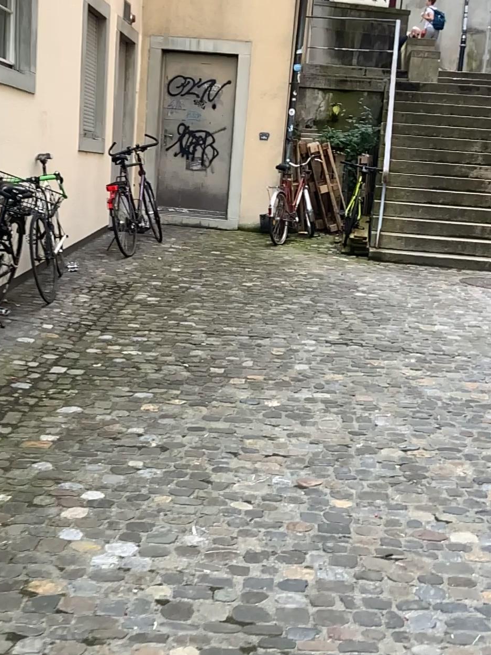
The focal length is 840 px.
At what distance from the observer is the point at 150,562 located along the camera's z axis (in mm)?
2864

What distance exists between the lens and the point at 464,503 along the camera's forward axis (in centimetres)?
341

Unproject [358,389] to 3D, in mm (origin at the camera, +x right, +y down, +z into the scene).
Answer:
(641, 354, 4741)

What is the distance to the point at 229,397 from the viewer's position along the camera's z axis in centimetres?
451

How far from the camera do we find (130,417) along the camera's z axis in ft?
13.7

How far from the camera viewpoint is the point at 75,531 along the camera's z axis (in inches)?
120

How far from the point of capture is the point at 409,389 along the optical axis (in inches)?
188

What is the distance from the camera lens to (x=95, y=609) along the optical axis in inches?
102

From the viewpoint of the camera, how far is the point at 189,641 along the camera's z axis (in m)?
2.46

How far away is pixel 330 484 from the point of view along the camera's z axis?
3528 millimetres

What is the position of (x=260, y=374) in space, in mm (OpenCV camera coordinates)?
(87, 276, 4939)
